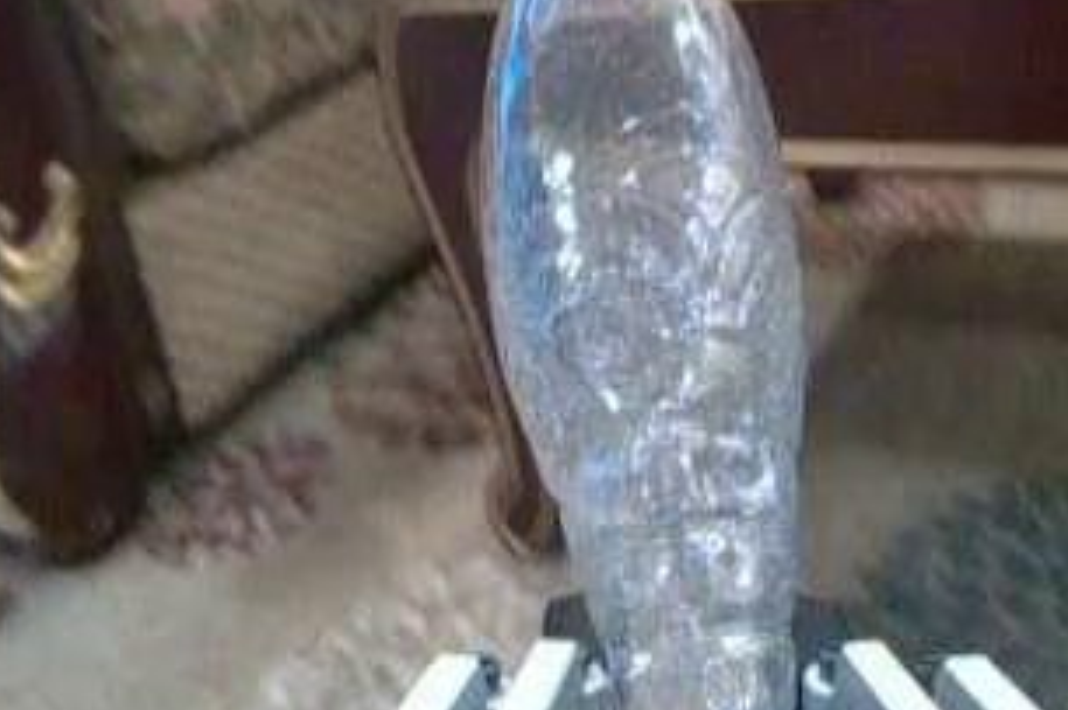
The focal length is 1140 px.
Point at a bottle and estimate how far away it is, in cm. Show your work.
Location: (642, 264)
Opposite edges: (487, 272), (792, 228)
Size in the image = √((792 - 487)² + (272 - 228)²) = 308 px
Actual size ≈ 5.0 cm
Depth = focal length × actual size / size in the image = 1140 × 5.0 / 308 = 18.5 cm
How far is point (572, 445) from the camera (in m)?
0.175
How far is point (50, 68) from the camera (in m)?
1.097
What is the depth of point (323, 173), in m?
1.419
